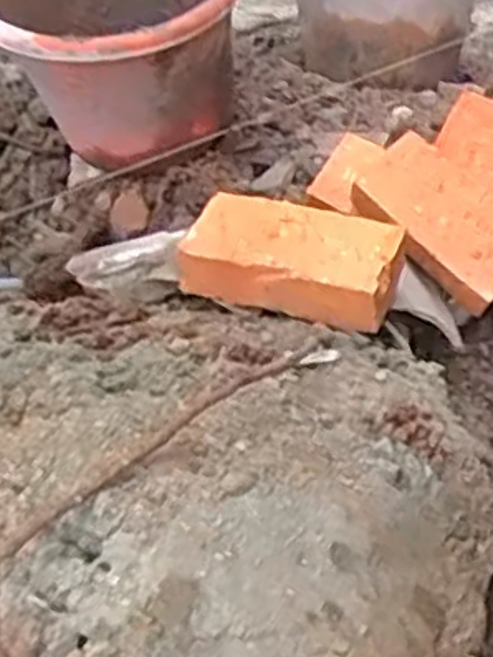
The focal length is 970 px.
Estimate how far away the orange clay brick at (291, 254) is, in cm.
72.6
